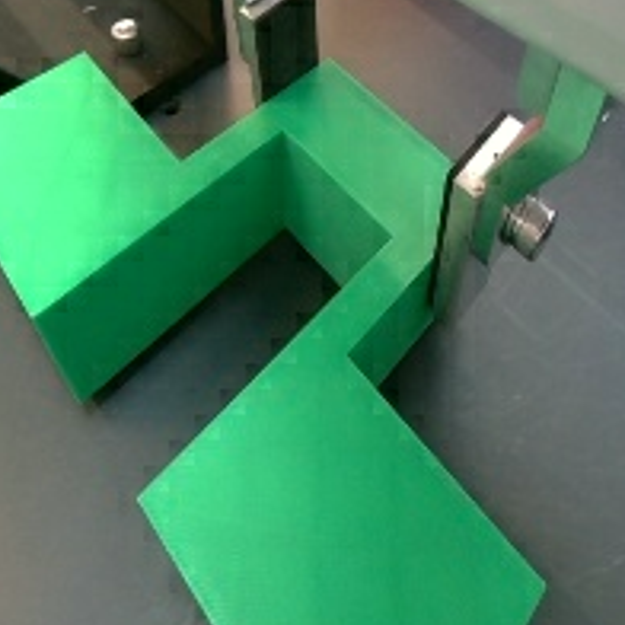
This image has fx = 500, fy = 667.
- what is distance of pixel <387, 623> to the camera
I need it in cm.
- Roughly 9.6 cm from the viewpoint.
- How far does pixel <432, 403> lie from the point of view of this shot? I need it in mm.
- Pixel <432, 403> sits about 141 mm away.
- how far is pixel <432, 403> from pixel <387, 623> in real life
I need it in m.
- Estimated: 0.056 m.
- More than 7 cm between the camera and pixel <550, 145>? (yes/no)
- Yes.
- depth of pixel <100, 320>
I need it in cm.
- That's 14.4 cm.
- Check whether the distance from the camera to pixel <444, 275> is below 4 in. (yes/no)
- No.
